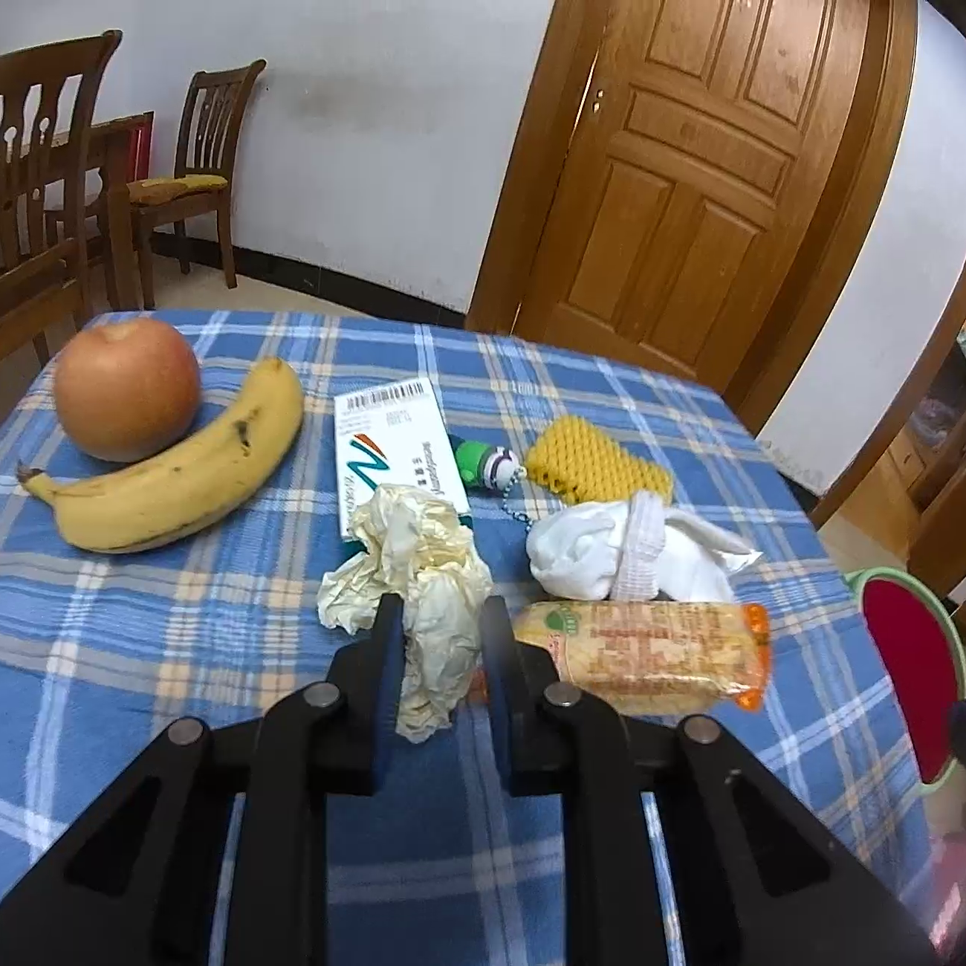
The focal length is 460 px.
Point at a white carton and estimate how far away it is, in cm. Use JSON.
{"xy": [389, 431], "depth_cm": 19.8}
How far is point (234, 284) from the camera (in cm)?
152.0
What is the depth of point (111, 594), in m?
0.136
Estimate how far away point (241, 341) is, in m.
0.268
